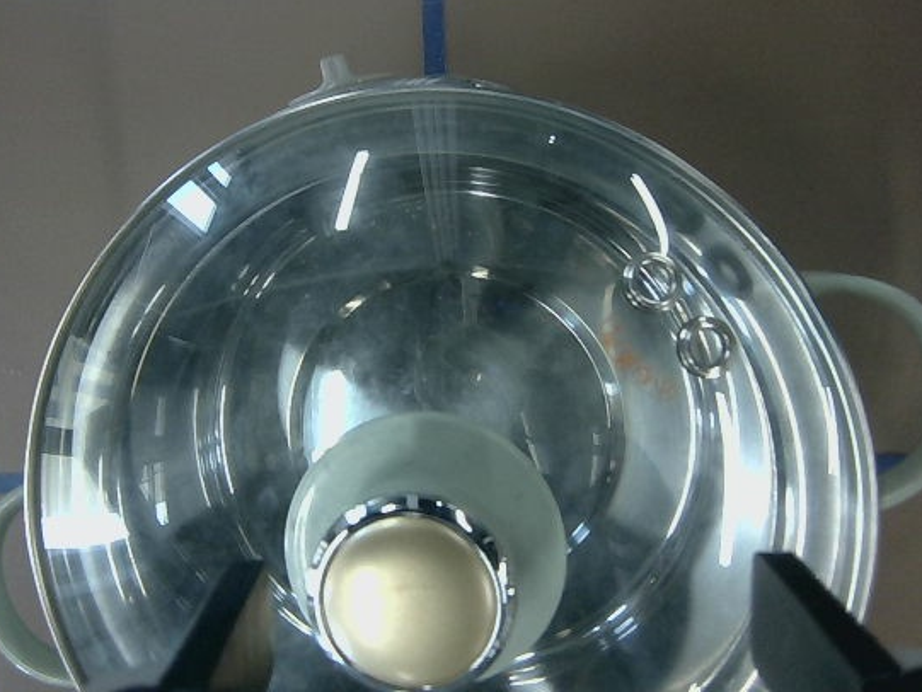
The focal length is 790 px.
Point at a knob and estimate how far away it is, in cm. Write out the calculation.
Position in the image: (409, 599)
Edge pixels: (324, 574), (500, 628)
Apparent size = √((500 − 324)² + (628 − 574)²) = 184 px
Physical size ≈ 3.9 cm
Distance = focal length × physical size ÷ apparent size = 790 × 3.9 ÷ 184 = 16.7 cm
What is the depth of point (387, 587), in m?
0.17
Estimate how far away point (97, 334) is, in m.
0.24
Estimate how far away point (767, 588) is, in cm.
13.8
